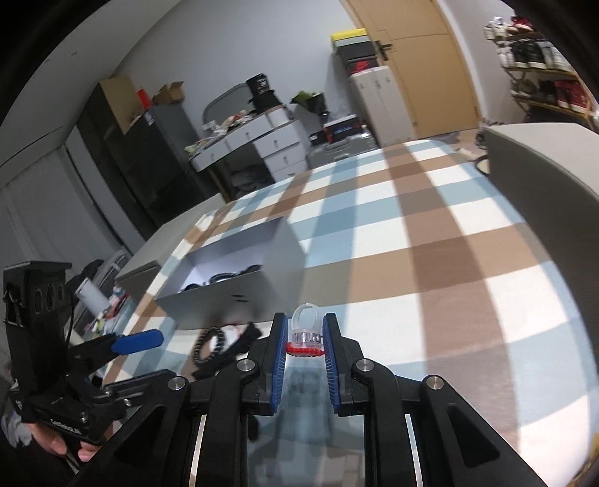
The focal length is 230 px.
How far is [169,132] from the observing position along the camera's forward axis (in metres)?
1.589

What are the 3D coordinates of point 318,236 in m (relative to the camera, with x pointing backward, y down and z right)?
(-0.318, -0.032, 0.017)

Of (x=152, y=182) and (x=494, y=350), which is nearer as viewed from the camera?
(x=494, y=350)

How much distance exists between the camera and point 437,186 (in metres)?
0.286

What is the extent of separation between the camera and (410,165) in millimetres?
379

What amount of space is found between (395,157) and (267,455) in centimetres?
53.4

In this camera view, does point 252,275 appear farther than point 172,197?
No

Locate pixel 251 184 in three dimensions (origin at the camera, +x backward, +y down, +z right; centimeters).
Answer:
(-199.2, -69.1, -49.5)

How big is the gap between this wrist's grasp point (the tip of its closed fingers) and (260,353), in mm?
46

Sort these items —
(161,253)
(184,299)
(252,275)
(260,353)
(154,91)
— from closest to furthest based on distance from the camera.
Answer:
(260,353)
(252,275)
(184,299)
(161,253)
(154,91)

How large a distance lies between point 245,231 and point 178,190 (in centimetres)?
209.5

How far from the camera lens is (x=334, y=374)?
7.7cm

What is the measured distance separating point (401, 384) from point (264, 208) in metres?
0.502

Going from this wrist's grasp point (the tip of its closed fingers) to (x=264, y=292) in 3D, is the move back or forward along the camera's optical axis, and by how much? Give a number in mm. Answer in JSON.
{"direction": "forward", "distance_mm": 73}

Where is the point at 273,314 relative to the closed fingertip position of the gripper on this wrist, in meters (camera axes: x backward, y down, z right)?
(-0.093, 0.016, -0.034)

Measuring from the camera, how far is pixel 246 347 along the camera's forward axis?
21.0 centimetres

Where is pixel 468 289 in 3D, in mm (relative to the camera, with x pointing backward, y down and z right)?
(-155, 24, 134)

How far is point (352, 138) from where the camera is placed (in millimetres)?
1283

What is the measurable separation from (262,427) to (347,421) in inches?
2.62

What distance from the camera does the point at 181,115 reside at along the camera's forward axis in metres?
1.763

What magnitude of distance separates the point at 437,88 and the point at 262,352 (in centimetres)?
240.2

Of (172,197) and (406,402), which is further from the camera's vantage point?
(172,197)

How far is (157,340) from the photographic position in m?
0.187

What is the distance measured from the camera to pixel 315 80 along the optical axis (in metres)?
1.575

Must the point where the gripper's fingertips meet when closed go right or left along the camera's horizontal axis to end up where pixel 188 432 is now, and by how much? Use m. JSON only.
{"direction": "left", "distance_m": 0.039}

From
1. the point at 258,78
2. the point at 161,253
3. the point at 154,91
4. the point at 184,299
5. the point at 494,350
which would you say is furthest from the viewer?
the point at 154,91

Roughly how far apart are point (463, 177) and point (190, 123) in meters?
2.525
